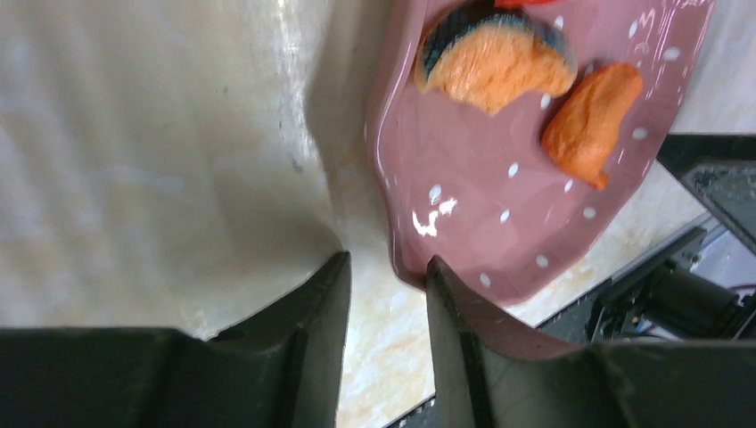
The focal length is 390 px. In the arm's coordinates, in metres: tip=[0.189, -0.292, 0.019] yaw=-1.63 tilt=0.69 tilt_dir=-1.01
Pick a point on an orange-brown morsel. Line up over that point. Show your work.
Orange-brown morsel: at (581, 135)
Spot straight below the gripper: (384, 264)
Error right in the picture ~ 0.088 m
Error up in the picture ~ 0.040 m
Picture right, in the arm's axes = (cos(yaw), sin(yaw)) = (cos(-1.63), sin(-1.63)) = (-0.059, -0.998)
Picture up, in the arm's axes = (-sin(yaw), cos(yaw)) = (0.998, -0.059)
Move = error right * picture right + error up * picture up = 0.088 * (-0.059, -0.998) + 0.040 * (0.998, -0.059) = (0.035, -0.090) m
New position = tip + move = (0.189, -0.292) + (0.035, -0.090) = (0.224, -0.382) m
Distance to move = sqrt(0.035**2 + (-0.090)**2) = 0.097 m
Lined up before moving (within 0.02 m)? 0.097 >= 0.02, so no
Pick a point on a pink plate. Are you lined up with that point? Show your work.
Pink plate: at (489, 209)
Spot straight below the gripper: (384, 264)
Error right in the picture ~ 0.060 m
Error up in the picture ~ 0.005 m
Picture right, in the arm's axes = (cos(yaw), sin(yaw)) = (cos(-1.63), sin(-1.63)) = (-0.059, -0.998)
Picture up, in the arm's axes = (-sin(yaw), cos(yaw)) = (0.998, -0.059)
Move = error right * picture right + error up * picture up = 0.060 * (-0.059, -0.998) + 0.005 * (0.998, -0.059) = (0.001, -0.060) m
New position = tip + move = (0.189, -0.292) + (0.001, -0.060) = (0.190, -0.352) m
Distance to move = sqrt(0.001**2 + (-0.060)**2) = 0.060 m
Lined up (within 0.02 m)? 0.060 >= 0.02, so no
